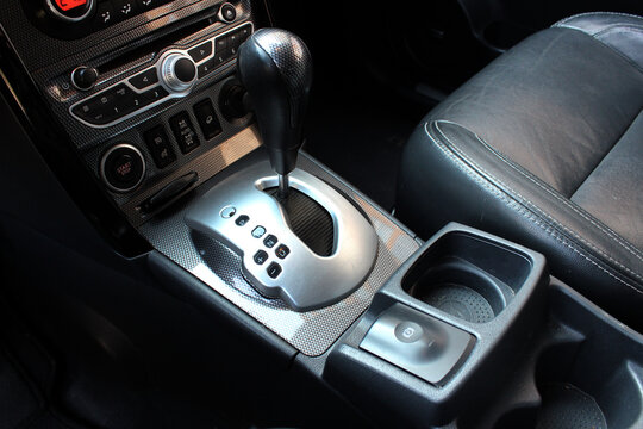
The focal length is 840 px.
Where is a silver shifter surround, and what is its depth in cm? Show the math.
Position in the image: (270, 219)
Edges: (204, 196), (366, 277)
Size in pixels = sqrt((366 - 204)^2 + (277 - 196)^2) = 181 px
Physical size: about 14.9 cm
Depth = focal length * physical size / size in pixels = 840 * 14.9 / 181 = 69.1 cm
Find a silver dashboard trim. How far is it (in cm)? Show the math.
Position in the image: (160, 79)
Edges: (81, 122), (253, 29)
Size in pixels = sqrt((253 - 81)^2 + (122 - 29)^2) = 196 px
Physical size: about 15.7 cm
Depth = focal length * physical size / size in pixels = 840 * 15.7 / 196 = 67.3 cm
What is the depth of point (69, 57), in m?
0.630
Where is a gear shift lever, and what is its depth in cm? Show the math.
Position in the image: (278, 93)
Edges: (270, 29), (286, 196)
Size in pixels = sqrt((286 - 270)^2 + (196 - 29)^2) = 168 px
Physical size: about 11.9 cm
Depth = focal length * physical size / size in pixels = 840 * 11.9 / 168 = 59.5 cm
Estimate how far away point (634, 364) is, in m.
0.638
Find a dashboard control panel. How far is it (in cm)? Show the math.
Position in the image: (160, 80)
Edges: (79, 120), (250, 32)
Size in pixels = sqrt((250 - 79)^2 + (120 - 32)^2) = 192 px
Physical size: about 15.5 cm
Depth = focal length * physical size / size in pixels = 840 * 15.5 / 192 = 67.8 cm
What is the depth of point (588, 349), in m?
0.659
